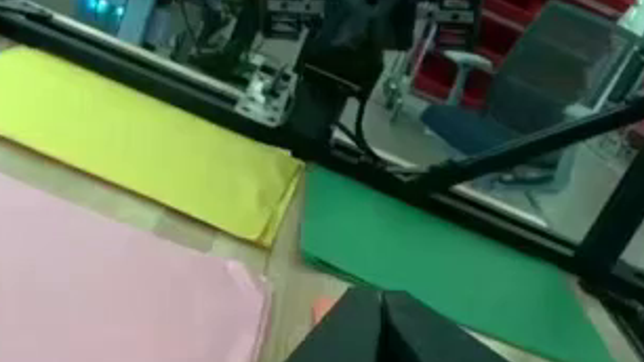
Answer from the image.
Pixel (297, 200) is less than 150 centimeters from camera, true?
yes
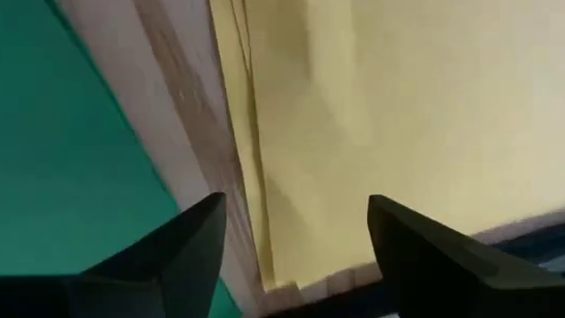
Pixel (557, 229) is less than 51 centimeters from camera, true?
yes
